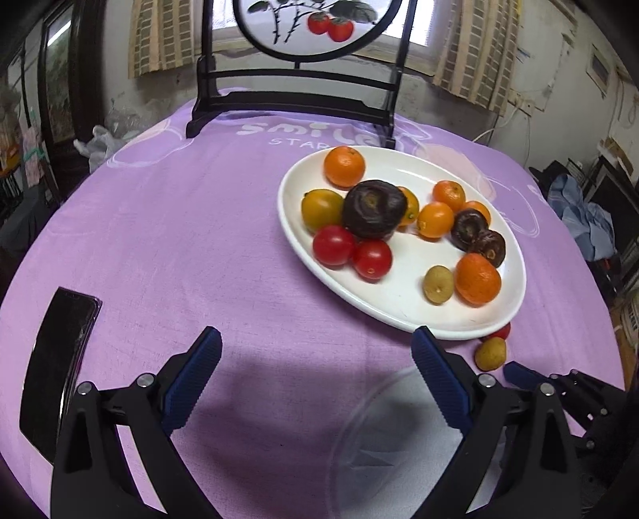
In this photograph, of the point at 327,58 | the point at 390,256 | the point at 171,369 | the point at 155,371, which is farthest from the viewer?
the point at 327,58

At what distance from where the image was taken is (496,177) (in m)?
0.361

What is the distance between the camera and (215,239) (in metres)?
0.201

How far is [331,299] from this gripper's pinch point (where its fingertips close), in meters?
0.048

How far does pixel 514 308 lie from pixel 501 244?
0.068 m

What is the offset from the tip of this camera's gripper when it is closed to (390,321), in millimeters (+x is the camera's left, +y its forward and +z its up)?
(-43, 3, 1)

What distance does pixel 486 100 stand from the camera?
2.017 ft

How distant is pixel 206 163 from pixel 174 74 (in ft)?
3.344

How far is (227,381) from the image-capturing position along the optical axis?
0.132 metres

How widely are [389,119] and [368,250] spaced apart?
11.89 inches

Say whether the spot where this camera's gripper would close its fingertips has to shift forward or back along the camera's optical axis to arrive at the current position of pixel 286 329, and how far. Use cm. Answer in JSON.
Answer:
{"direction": "forward", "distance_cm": 2.9}

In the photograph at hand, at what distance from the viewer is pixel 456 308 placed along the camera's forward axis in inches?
6.89

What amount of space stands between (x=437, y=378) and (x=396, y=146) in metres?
0.401

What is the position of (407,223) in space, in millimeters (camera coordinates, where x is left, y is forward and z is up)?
(-84, 212, 36)

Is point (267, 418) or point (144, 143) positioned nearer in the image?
point (267, 418)

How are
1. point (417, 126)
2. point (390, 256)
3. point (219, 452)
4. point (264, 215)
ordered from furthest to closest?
point (417, 126) > point (264, 215) > point (390, 256) > point (219, 452)

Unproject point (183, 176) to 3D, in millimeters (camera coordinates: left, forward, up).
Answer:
(160, 254, 105)

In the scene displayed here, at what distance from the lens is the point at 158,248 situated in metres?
0.186

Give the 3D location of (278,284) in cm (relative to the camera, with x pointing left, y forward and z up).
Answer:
(2.8, 18.1, -1.6)

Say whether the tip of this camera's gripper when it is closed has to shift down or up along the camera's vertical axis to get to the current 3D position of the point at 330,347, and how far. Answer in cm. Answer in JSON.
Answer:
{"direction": "down", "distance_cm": 2.1}

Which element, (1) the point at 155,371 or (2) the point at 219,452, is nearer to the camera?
(2) the point at 219,452

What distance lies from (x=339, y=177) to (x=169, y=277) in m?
0.188

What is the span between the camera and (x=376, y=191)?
16.3cm

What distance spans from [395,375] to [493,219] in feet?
0.732

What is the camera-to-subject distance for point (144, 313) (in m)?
0.149

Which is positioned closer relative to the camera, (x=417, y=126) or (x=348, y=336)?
(x=348, y=336)

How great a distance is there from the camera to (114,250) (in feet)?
0.580
